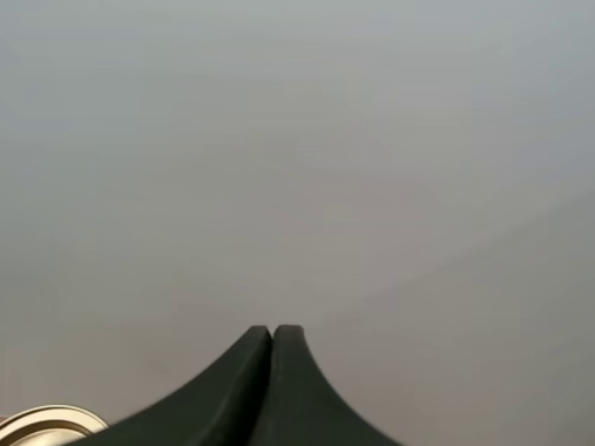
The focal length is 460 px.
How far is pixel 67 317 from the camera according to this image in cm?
56.7

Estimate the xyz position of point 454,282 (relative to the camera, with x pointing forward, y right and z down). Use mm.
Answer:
(427, 151, 57)

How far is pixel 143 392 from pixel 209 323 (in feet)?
0.595

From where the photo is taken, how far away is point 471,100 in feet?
1.117

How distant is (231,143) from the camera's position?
0.400m

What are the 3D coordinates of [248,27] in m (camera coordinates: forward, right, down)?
(0.348, -0.037, -0.149)

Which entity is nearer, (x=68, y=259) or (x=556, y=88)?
(x=556, y=88)

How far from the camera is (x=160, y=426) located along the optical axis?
6.5 cm

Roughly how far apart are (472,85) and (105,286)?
0.435 m

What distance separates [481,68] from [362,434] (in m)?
0.327

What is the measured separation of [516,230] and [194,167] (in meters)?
0.293

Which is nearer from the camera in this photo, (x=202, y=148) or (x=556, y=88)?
(x=556, y=88)

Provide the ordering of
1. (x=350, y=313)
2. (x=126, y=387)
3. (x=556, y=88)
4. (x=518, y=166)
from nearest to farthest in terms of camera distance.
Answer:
1. (x=556, y=88)
2. (x=518, y=166)
3. (x=350, y=313)
4. (x=126, y=387)

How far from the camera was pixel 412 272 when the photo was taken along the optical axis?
43.1cm

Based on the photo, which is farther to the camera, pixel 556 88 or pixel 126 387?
pixel 126 387

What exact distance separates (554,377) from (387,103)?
345 millimetres

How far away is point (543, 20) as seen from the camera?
0.995 ft

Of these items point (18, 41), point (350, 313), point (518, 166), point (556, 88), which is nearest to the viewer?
point (556, 88)

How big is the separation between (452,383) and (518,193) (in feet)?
0.788

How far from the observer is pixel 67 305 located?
1.824ft

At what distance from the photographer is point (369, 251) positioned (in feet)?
1.406

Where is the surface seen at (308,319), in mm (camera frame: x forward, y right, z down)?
(489, 12, 104)

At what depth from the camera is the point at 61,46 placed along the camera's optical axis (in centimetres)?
38.7
